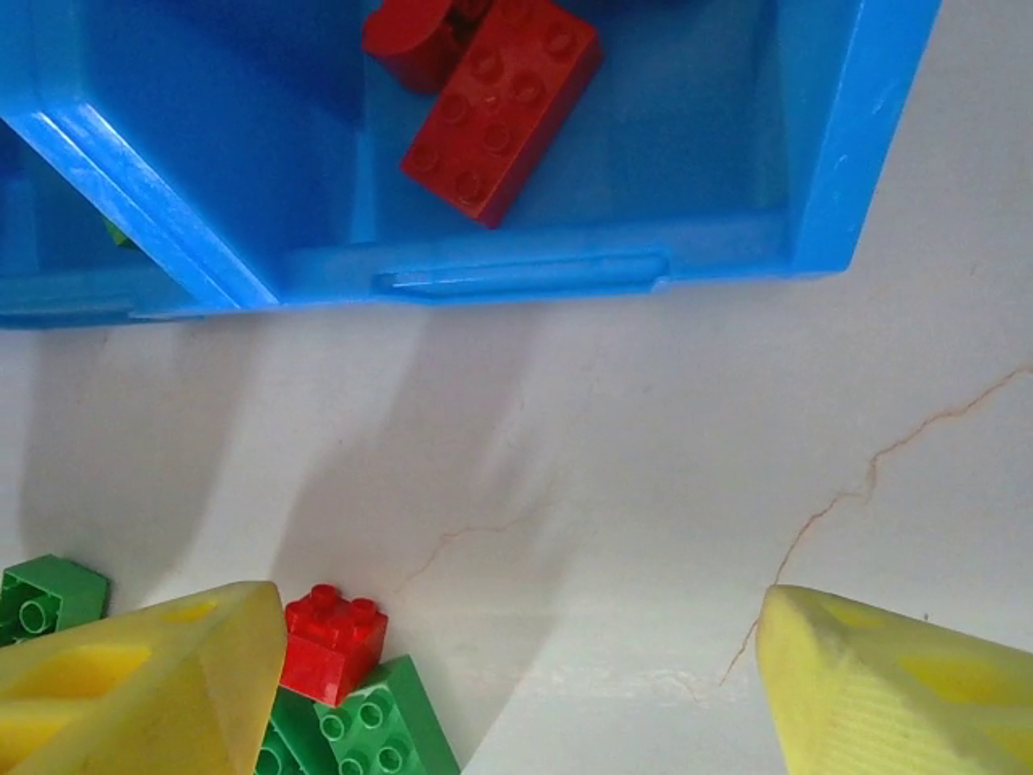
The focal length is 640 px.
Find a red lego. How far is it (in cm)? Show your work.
Pixel: (334, 636)
Edges: (310, 696), (345, 599)
Span in the image = √((345 − 310)² + (696 − 599)²) = 103 px
True span ≈ 3.4 cm
Depth = focal length × true span ÷ span in the image = 640 × 3.4 ÷ 103 = 21.1 cm
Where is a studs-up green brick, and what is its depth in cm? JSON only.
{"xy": [49, 593], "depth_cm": 24.2}
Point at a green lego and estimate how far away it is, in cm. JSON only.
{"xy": [384, 730], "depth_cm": 21.4}
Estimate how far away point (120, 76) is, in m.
0.123
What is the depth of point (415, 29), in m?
0.181
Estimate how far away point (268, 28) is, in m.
0.168
